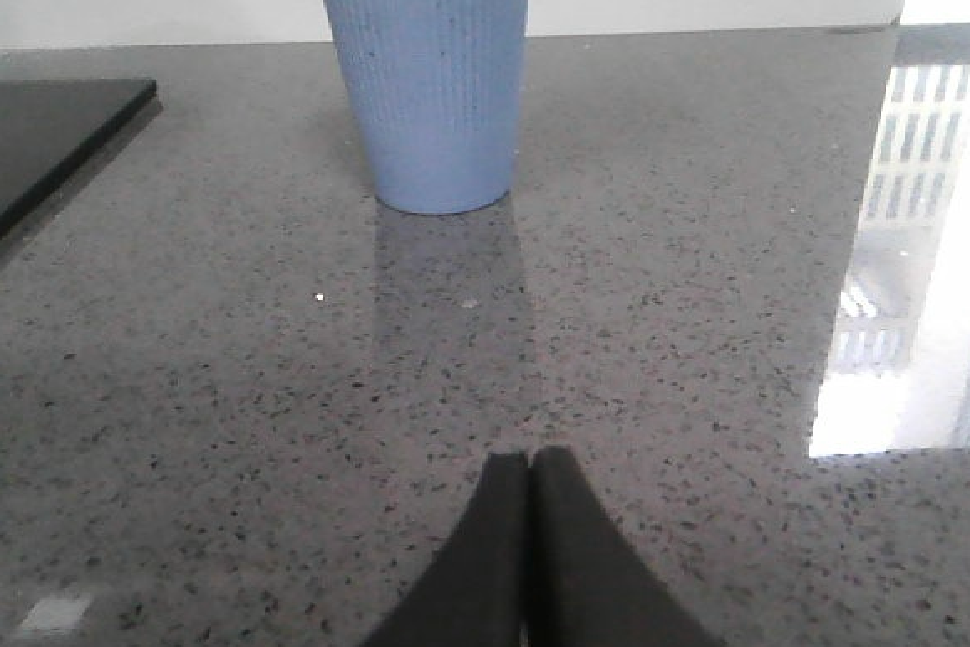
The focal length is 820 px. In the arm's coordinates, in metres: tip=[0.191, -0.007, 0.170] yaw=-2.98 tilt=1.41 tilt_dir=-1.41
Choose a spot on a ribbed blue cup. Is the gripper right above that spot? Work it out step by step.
Ribbed blue cup: pixel (428, 56)
Spot straight below the gripper: below the image
Gap right in the image ≈ -0.032 m
Gap up in the image ≈ 0.190 m
Image right, in the arm's axes = (cos(yaw), sin(yaw)) = (cos(-2.98), sin(-2.98)) = (-0.987, -0.161)
Image up, in the arm's axes = (-sin(yaw), cos(yaw)) = (0.161, -0.987)
Move = gap right × image right + gap up × image up = -0.032 × (-0.987, -0.161) + 0.190 × (0.161, -0.987) = (0.062, -0.182) m
Goal = tip + move = (0.191, -0.007) + (0.062, -0.182) = (0.253, -0.189) m
Length of the move = √(0.062² + (-0.182)²) = 0.192 m
Lined up (within 0.02 m)? 0.192 ≥ 0.02, so no
